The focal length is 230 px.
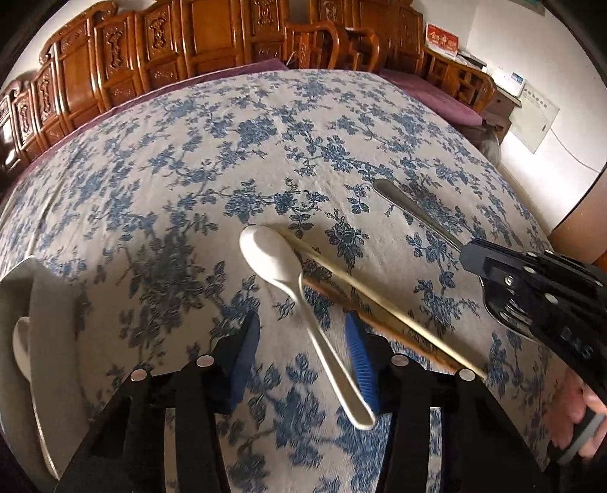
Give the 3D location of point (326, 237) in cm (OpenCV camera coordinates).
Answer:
(1.7, -1.5, 16.9)

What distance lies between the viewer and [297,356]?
0.126 m

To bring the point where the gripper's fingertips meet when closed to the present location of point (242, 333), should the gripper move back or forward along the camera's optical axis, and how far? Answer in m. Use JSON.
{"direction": "back", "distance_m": 0.038}

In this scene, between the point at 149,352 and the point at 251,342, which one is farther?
the point at 149,352

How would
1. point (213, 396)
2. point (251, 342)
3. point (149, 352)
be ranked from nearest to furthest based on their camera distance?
point (213, 396)
point (251, 342)
point (149, 352)

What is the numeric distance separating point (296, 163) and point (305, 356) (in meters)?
0.170

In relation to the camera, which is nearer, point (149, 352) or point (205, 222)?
point (149, 352)

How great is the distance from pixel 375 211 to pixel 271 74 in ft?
1.339

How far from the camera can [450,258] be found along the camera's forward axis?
0.167 meters

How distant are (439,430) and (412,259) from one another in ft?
0.417

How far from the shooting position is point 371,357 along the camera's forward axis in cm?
8.0

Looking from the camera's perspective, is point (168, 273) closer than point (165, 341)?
No

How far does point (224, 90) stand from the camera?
320 millimetres

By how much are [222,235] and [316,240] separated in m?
0.070

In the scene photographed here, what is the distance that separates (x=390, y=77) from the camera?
710mm

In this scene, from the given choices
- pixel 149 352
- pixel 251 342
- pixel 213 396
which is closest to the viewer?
pixel 213 396

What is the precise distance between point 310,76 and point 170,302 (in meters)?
0.483

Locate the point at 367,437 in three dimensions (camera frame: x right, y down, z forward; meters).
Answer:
(0.037, 0.104, 0.102)

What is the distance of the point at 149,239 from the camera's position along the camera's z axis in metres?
0.160

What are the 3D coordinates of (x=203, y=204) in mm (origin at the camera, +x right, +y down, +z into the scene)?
(-82, -44, 178)

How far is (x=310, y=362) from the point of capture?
0.410 feet

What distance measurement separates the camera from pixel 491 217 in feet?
0.647

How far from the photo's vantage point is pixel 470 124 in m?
0.657

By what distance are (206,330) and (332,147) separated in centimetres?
21.1

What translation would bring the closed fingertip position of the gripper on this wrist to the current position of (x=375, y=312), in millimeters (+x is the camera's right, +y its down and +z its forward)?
(47, 0, 12)

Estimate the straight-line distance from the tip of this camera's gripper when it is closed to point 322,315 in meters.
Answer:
0.015

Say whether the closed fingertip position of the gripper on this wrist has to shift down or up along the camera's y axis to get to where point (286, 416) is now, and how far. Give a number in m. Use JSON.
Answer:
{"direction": "down", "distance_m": 0.053}
